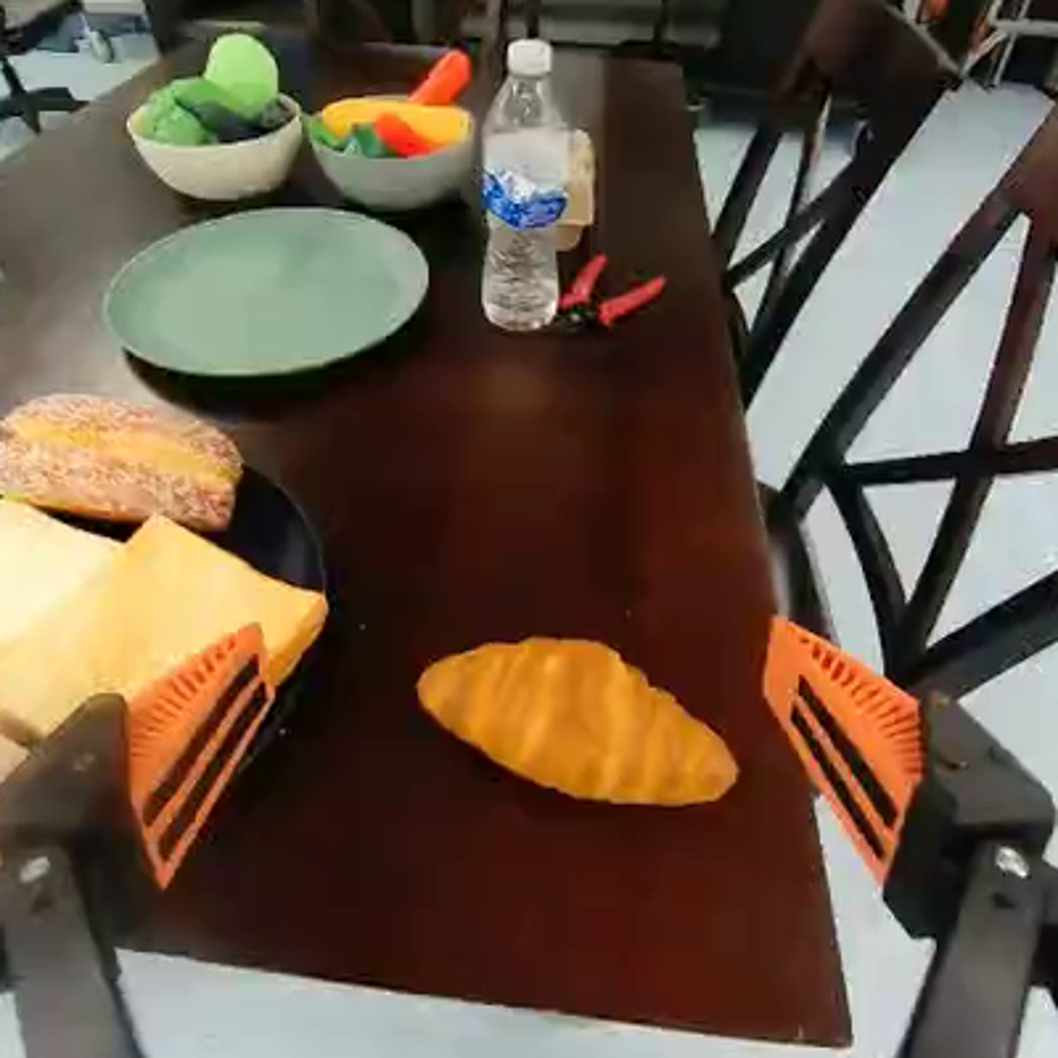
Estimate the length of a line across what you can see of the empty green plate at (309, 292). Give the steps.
Real size ~ 25.1 cm
Endpoints: (104, 292), (424, 292)
Size in the image = 424 - 104 = 320 px
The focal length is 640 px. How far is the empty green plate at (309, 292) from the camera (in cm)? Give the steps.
Distance from the camera = focal length * real size / size in the image = 640 * 25.1 / 320 = 50.2 cm
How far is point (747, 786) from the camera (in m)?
0.284
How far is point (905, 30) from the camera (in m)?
0.606
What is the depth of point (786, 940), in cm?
24.6
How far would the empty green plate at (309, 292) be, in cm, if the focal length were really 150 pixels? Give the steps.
Distance from the camera = focal length * real size / size in the image = 150 * 25.1 / 320 = 11.8 cm
